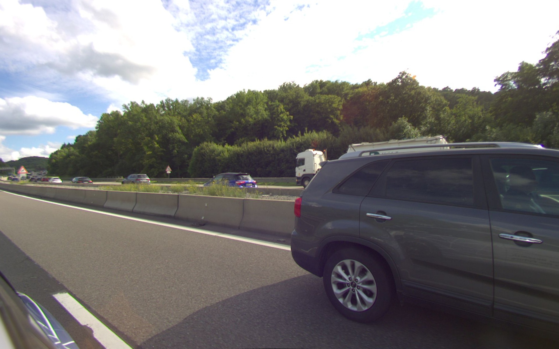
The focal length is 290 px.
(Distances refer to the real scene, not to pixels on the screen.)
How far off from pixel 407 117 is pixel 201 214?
39768 millimetres

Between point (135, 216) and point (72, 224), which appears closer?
point (72, 224)

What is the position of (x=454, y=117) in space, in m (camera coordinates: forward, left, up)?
(41.53, -25.57, 7.73)

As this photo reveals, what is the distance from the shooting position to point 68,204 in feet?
61.3

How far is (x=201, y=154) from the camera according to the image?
61.1m

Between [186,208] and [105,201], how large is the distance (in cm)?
753

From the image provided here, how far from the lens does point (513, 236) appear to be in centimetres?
217

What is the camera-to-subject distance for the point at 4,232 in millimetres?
8425

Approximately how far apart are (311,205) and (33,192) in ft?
113

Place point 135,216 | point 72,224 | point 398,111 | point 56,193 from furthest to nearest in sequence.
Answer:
point 398,111 → point 56,193 → point 135,216 → point 72,224

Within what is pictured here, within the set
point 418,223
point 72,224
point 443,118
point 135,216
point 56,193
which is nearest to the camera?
point 418,223

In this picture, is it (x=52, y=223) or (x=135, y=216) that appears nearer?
(x=52, y=223)

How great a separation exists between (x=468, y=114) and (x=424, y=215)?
147 ft

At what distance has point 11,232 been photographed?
27.7ft

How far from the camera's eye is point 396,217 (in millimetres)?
2666

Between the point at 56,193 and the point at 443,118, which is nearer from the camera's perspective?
the point at 56,193

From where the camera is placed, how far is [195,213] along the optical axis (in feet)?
32.1

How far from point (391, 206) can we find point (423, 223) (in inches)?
12.5

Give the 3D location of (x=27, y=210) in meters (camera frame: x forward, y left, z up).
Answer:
(14.90, 12.72, -1.85)

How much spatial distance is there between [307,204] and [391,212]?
0.99m

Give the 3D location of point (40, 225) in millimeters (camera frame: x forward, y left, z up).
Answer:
(9761, 7892, -1701)

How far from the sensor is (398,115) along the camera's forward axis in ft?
139

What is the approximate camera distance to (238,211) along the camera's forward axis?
8392mm
